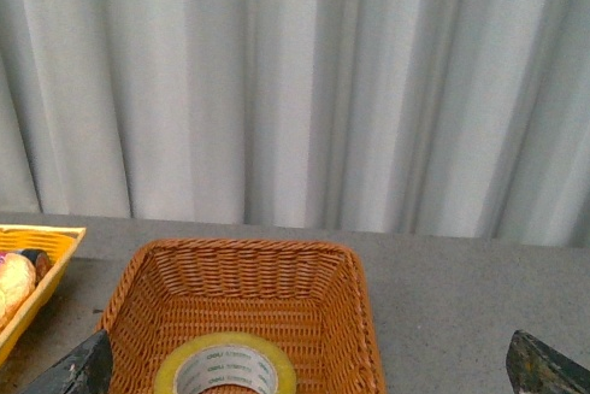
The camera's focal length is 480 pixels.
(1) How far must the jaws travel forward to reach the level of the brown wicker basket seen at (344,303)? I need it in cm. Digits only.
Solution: 30.4
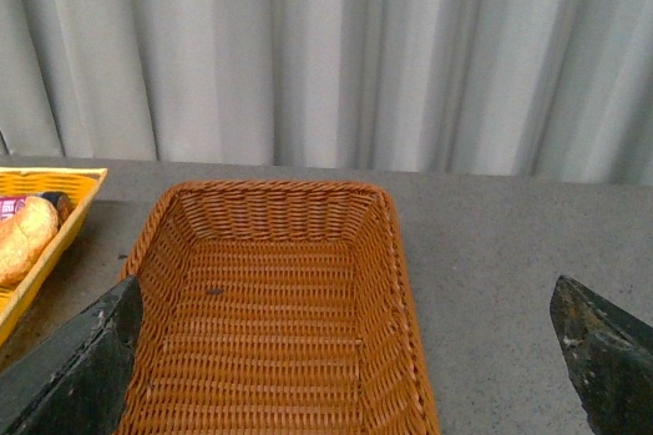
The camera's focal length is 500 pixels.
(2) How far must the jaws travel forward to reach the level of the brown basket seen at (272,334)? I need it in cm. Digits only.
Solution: 22.8
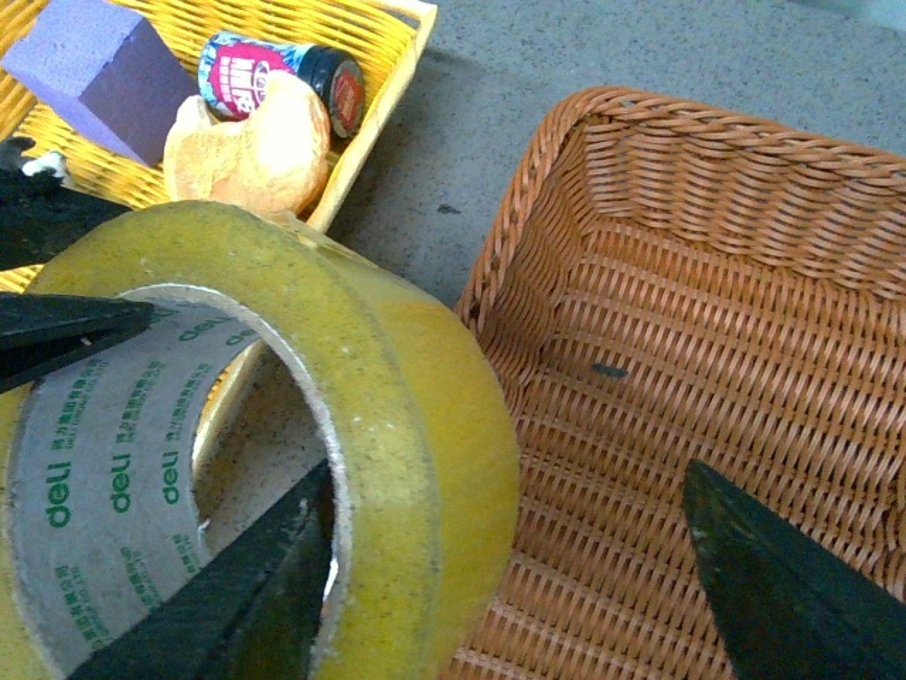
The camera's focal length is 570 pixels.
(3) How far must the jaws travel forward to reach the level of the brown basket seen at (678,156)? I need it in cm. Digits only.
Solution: 19.9
